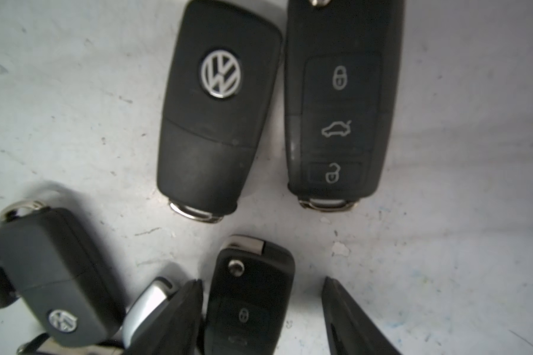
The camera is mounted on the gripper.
If you tore the picture into two strips with a vertical tear separating the black car key located at (332, 175) from the round logo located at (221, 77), which strip would the black car key located at (332, 175) be on, the right or left strip? right
To widen the gap between the black car key located at (332, 175) and the round logo by moving only the round logo, should it be shoved right or left in the image? left
If a loop walks image rows from top to bottom, which of the black car key located at (332, 175) or the round logo does it hit last? the black car key
